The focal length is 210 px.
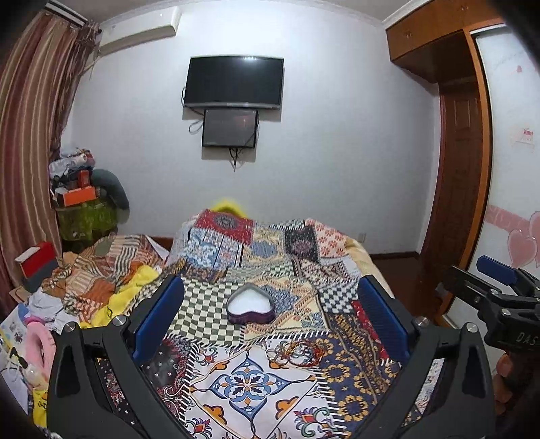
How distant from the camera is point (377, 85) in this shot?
4.643ft

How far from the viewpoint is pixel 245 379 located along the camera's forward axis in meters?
0.23

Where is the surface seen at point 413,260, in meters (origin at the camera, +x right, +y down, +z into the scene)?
(1.627, 0.486, 1.912)

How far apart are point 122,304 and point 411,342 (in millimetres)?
600

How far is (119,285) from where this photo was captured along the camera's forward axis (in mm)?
686

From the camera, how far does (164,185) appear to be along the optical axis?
1512mm

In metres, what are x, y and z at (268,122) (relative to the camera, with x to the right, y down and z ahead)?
(-0.017, -0.720, 1.460)

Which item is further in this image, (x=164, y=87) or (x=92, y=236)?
(x=164, y=87)

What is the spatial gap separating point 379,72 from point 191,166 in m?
1.89

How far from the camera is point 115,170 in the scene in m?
1.41

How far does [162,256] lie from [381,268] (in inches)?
74.14

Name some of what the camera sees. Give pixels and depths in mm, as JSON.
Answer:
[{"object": "crumpled striped blanket", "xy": [101, 270], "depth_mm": 732}, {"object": "purple heart-shaped box", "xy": [250, 306], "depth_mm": 410}, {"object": "patchwork bedspread", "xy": [257, 382], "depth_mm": 221}]

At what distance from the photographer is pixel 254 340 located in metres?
0.33

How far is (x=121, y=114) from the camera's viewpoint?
1273mm

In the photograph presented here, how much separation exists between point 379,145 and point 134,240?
6.533 feet

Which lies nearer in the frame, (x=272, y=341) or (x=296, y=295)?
(x=272, y=341)

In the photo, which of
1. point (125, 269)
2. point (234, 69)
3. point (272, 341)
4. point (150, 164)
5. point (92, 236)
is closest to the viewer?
point (272, 341)

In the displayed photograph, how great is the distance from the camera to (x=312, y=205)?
5.548ft
